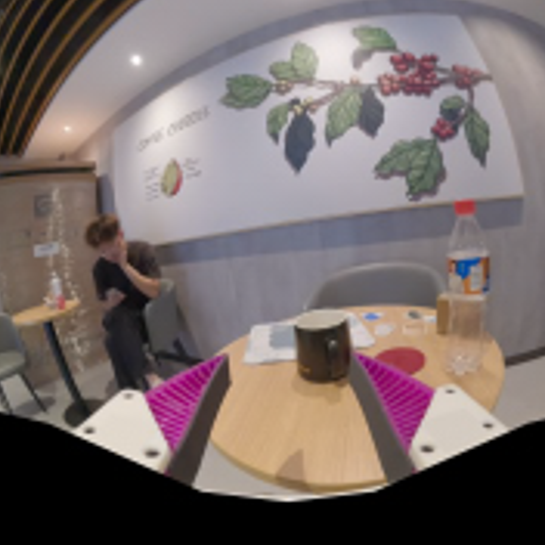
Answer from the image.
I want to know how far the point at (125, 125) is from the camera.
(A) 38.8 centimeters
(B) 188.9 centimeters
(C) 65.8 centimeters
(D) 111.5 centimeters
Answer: (B) 188.9 centimeters
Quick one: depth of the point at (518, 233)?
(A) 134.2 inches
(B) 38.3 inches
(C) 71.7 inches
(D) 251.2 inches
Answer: (B) 38.3 inches
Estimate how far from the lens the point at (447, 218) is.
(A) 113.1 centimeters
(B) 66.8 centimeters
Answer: (A) 113.1 centimeters
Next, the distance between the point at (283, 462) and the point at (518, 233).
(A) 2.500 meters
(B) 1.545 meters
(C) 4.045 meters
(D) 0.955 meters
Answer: (B) 1.545 meters
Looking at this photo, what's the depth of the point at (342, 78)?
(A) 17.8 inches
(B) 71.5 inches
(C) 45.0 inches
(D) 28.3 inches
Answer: (C) 45.0 inches
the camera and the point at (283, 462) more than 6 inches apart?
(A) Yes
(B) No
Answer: (A) Yes
